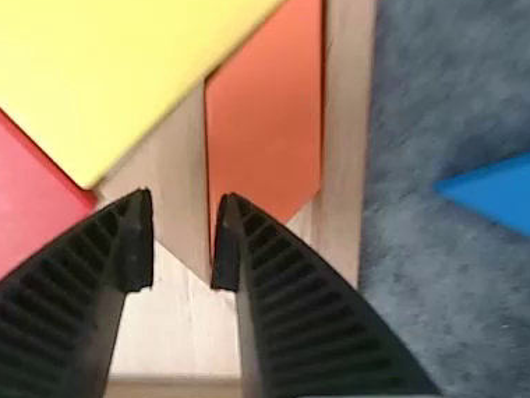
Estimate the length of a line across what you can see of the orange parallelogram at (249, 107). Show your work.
True size ≈ 2.6 cm
Endpoints: (205, 107), (322, 107)
Size in pixels = 322 − 205 = 117 px
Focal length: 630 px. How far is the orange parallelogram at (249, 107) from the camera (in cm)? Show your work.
Distance from the camera = focal length × true size ÷ size in pixels = 630 × 2.6 ÷ 117 = 14.0 cm
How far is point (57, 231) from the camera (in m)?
0.14
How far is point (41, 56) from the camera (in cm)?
13.7
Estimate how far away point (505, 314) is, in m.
0.16
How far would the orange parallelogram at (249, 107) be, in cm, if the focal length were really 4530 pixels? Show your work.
Distance from the camera = focal length × true size ÷ size in pixels = 4530 × 2.6 ÷ 117 = 100.7 cm
